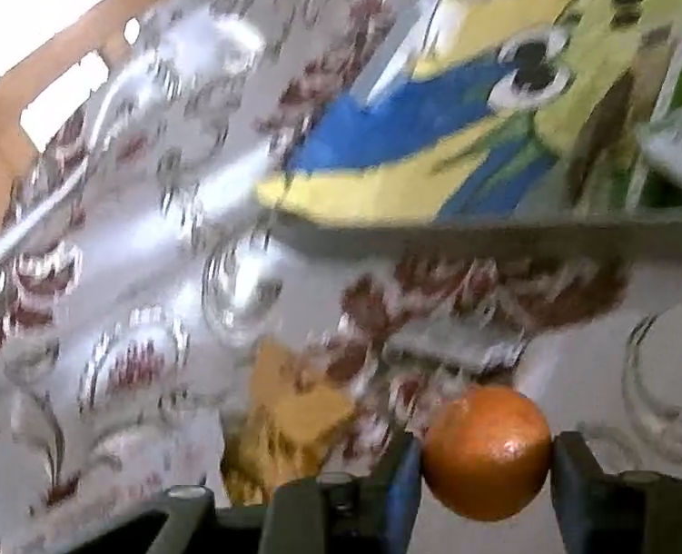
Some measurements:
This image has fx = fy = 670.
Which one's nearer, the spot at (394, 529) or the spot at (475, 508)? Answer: the spot at (394, 529)
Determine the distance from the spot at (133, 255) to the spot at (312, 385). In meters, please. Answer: 0.234 m
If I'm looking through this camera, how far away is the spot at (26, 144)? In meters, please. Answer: 0.701 m
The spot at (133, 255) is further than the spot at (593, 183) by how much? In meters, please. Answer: 0.172 m
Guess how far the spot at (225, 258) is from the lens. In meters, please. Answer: 0.416 m
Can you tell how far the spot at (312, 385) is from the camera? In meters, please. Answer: 0.292 m
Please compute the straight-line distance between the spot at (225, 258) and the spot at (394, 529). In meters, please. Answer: 0.331 m
